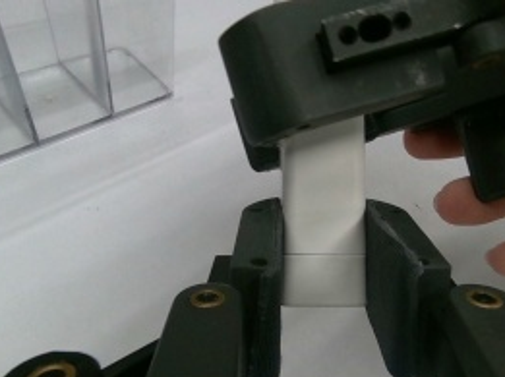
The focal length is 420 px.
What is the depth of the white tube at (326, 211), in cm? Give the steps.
Physical size ≈ 1.9 cm
Opposite edges: (283, 211), (362, 211)
Size in the image = 362 − 283 = 79 px
Depth = focal length × physical size ÷ size in the image = 420 × 1.9 ÷ 79 = 10.1 cm
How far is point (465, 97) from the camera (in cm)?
12.9
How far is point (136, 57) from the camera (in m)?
0.22
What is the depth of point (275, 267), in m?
0.08
